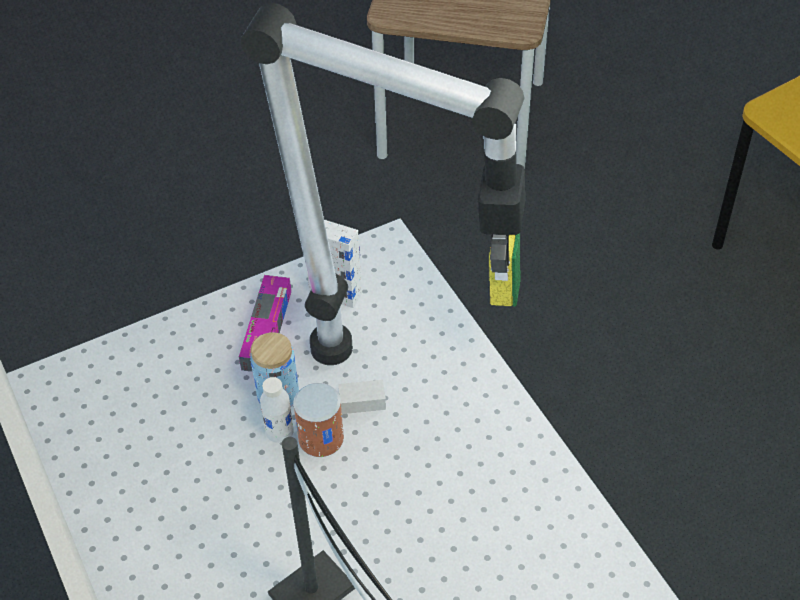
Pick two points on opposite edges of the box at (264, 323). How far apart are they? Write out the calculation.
Real size ≈ 5.5 cm
Endpoints: (250, 319), (280, 328)
Apparent size = √((280 − 250)² + (328 − 319)²) = 31 px
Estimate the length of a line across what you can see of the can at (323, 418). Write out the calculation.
Real size ≈ 7.0 cm
Endpoints: (296, 422), (341, 417)
Apparent size = √((341 − 296)² + (422 − 417)²) = 45 px
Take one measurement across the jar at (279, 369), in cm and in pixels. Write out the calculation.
Real size ≈ 6.7 cm
Endpoints: (253, 373), (295, 367)
Apparent size = √((295 − 253)² + (373 − 367)²) = 42 px
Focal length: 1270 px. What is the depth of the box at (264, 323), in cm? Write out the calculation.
Distance = focal length × real size / apparent size = 1270 × 5.5 / 31 = 225.3 cm
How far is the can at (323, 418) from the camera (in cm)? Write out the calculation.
Distance = focal length × real size / apparent size = 1270 × 7.0 / 45 = 197.6 cm
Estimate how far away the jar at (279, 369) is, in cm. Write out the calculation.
Distance = focal length × real size / apparent size = 1270 × 6.7 / 42 = 202.6 cm
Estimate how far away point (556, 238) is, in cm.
328.4
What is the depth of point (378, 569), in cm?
192.1
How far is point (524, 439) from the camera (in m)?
2.066
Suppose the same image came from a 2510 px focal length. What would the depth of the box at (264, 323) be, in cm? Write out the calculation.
Distance = focal length × real size / apparent size = 2510 × 5.5 / 31 = 445.3 cm
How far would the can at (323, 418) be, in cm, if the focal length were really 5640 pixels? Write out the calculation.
Distance = focal length × real size / apparent size = 5640 × 7.0 / 45 = 877.3 cm
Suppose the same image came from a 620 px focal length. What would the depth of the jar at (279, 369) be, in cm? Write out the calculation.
Distance = focal length × real size / apparent size = 620 × 6.7 / 42 = 98.9 cm
